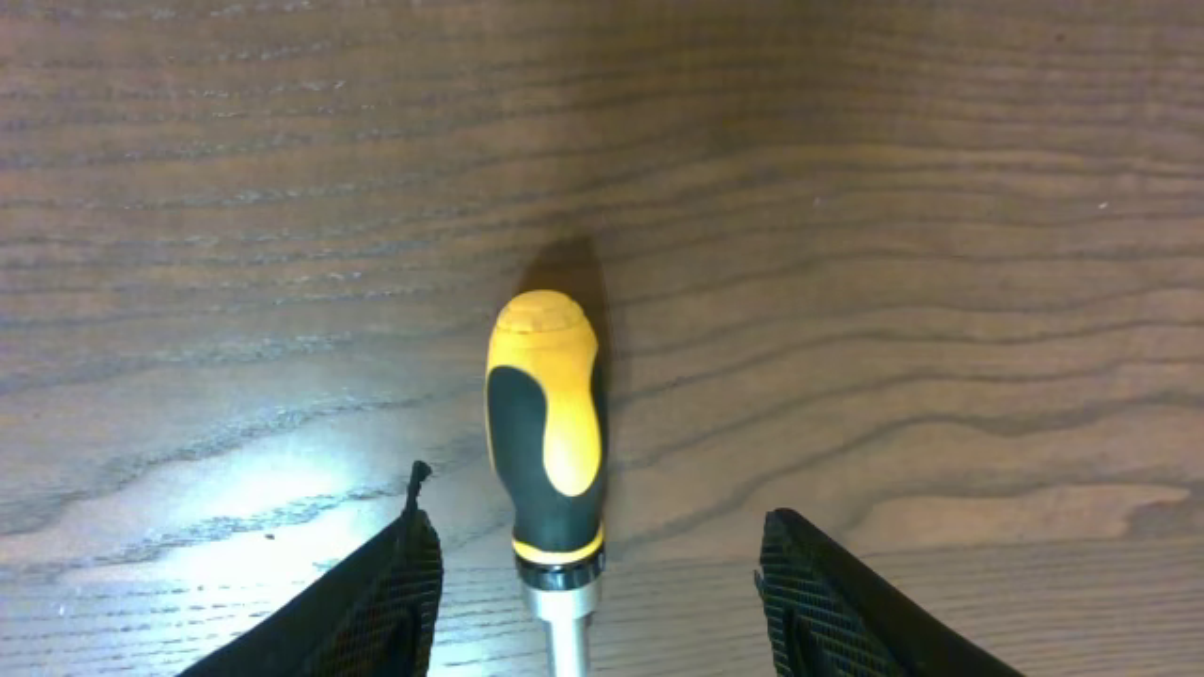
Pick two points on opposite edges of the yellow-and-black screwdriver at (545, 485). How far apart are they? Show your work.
Physical span ≈ 8.7 cm
Opposite edges: (545, 292), (545, 623)
Apparent span = 623 − 292 = 331 px
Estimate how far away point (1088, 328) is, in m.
0.190
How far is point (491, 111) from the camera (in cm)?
15.6
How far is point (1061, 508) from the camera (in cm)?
20.1
